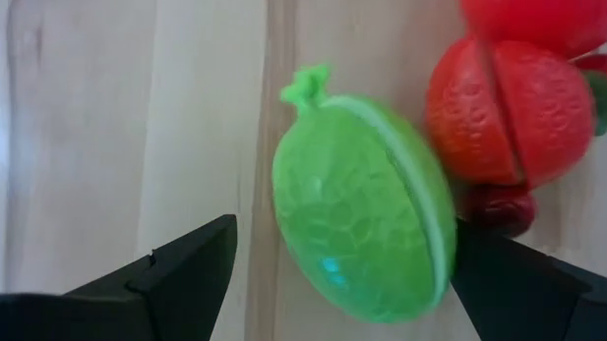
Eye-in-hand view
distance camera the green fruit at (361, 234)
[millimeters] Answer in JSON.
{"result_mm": 86}

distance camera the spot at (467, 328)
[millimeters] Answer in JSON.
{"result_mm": 120}

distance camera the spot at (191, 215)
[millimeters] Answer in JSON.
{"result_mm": 124}

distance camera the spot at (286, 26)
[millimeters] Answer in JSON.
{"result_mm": 127}

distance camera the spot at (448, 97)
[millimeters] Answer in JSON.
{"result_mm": 92}

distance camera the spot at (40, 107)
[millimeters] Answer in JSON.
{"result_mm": 127}

